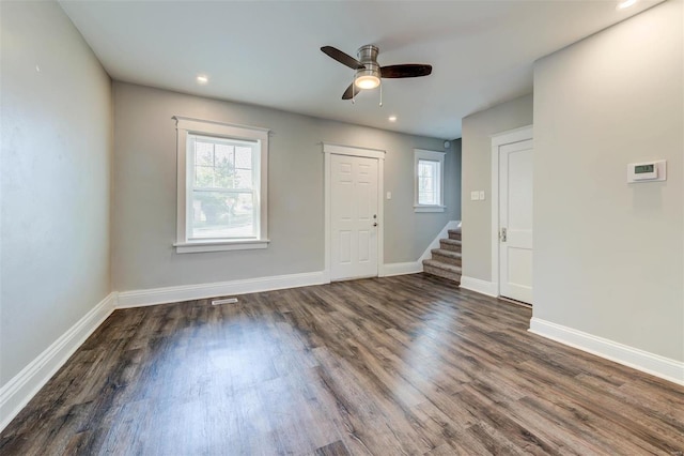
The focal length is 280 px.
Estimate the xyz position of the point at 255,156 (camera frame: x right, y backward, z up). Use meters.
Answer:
(-1.25, -4.07, 1.03)

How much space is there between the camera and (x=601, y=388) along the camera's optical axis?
6.08 ft

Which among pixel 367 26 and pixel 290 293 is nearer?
pixel 367 26

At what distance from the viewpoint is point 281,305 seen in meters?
3.48

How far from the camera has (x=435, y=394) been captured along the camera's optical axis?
5.82 feet

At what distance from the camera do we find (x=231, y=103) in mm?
3852

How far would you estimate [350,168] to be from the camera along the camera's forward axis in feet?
15.6

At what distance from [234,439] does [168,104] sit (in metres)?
3.73

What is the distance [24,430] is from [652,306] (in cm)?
398

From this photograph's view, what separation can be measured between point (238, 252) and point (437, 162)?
418 cm

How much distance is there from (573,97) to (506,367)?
2347mm

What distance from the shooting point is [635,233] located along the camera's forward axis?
2.11 metres

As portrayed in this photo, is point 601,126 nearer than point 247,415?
No

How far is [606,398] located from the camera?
68.6 inches

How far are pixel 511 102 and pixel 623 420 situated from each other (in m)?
3.52

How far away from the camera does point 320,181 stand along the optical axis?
4.50 metres

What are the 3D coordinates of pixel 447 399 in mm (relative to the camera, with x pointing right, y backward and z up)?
(647, -1722, -1054)

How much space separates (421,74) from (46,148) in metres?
2.96

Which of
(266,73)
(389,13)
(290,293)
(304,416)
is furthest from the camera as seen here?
(290,293)

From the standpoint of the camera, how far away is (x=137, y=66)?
9.66 feet

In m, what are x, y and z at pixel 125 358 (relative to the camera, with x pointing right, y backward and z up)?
(-1.71, -2.21, -1.02)

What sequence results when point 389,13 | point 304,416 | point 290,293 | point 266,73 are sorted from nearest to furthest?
point 304,416, point 389,13, point 266,73, point 290,293

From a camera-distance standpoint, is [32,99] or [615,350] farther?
[615,350]
